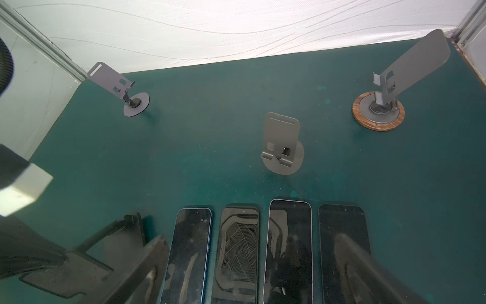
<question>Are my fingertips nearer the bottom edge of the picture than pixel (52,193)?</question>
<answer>yes</answer>
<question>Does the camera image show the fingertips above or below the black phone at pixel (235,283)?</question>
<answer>above</answer>
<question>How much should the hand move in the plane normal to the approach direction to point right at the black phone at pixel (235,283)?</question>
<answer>2.1 cm to the left, 21.2 cm down</answer>
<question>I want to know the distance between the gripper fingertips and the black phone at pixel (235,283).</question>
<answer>23.1 cm</answer>
